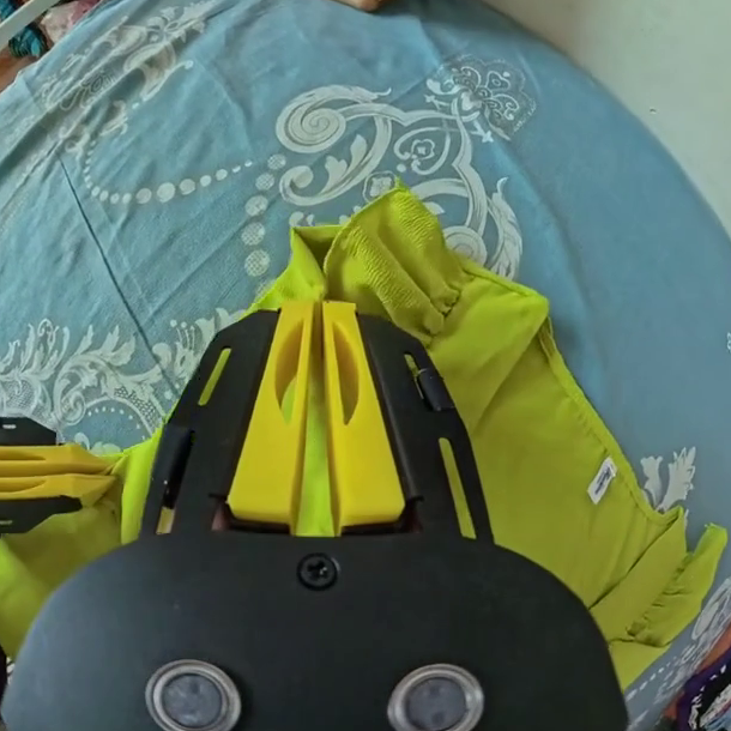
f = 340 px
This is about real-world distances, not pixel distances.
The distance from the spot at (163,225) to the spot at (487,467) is 11 in.
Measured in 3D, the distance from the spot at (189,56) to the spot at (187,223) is 9 in.
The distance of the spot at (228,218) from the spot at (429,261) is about 6 in.
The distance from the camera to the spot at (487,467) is 8 in.
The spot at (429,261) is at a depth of 7 in.
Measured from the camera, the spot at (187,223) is 8 in away.
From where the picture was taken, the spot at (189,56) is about 9 in away.
